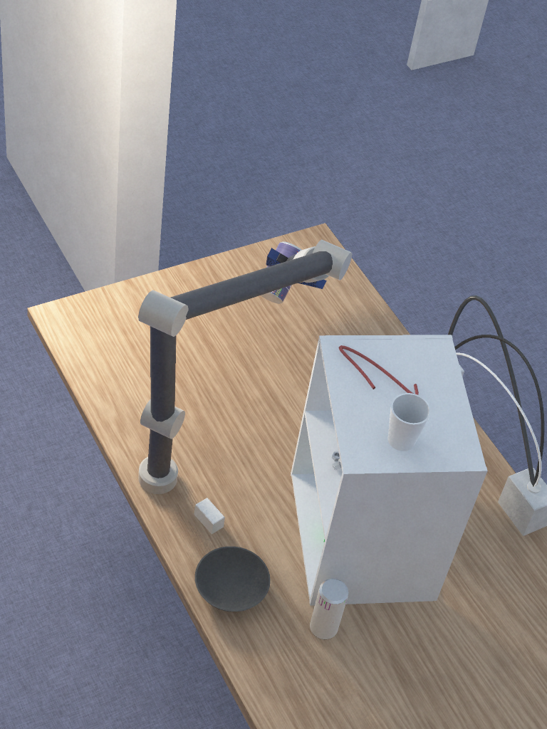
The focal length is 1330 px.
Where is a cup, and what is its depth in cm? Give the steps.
Location: (407, 420)
Edge pixels: (392, 446), (417, 395)
Span in the image = √((417 - 392)² + (446 - 395)²) = 57 px
Physical span ≈ 9.7 cm
Depth = focal length · physical span / span in the image = 1330 · 9.7 / 57 = 226.3 cm
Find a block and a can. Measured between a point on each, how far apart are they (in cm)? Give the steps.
Block: at (209, 515), depth ≈ 256.8 cm
Can: at (328, 609), depth ≈ 237.5 cm
Difference across the image ≈ 26.5 cm
Depth difference = 256.8 - 237.5 = 19.3 cm
Total distance = √(difference across the image² + depth difference²) = √(26.5² + 19.3²) = 32.8 cm
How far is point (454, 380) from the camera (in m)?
2.357
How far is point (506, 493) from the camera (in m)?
2.674
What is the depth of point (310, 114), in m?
4.771
